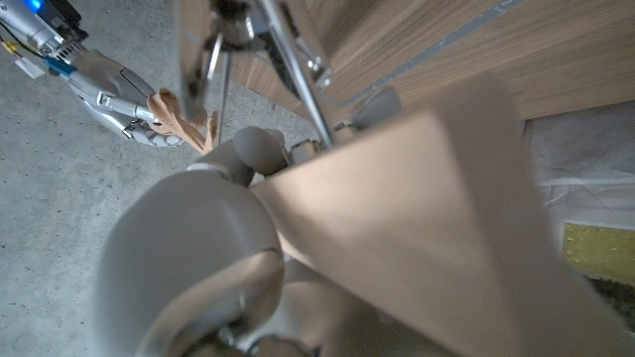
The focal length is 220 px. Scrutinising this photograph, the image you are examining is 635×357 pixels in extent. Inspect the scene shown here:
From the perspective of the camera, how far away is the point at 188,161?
2.432 ft

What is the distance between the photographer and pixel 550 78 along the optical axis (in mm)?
350

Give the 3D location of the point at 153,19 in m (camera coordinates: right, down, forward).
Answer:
(-0.507, -0.483, 0.703)

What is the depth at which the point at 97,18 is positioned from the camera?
2.110 ft

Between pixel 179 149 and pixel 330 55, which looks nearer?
pixel 330 55

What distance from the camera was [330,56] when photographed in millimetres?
480

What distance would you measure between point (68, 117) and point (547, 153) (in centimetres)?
114.6

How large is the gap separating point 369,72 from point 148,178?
27.74 inches

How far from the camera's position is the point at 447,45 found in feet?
1.171

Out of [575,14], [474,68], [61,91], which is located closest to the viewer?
[575,14]

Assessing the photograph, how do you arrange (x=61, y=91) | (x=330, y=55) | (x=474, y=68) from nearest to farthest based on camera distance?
(x=474, y=68), (x=330, y=55), (x=61, y=91)

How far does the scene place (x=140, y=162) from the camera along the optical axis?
0.684 metres

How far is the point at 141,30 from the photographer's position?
0.689m

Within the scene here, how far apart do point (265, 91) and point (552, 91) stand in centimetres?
71.8

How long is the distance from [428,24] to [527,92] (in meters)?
0.224

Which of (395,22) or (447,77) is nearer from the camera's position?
(395,22)

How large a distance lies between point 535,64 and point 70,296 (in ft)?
3.762

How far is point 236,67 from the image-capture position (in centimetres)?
69.3

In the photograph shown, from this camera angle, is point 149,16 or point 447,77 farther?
point 149,16

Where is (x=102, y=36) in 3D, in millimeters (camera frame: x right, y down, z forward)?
(-615, -399, 647)

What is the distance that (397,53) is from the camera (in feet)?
1.340

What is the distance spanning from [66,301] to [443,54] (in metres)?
1.062

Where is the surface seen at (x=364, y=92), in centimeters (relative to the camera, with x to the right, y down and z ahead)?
(13.4, -21.6, 56.6)
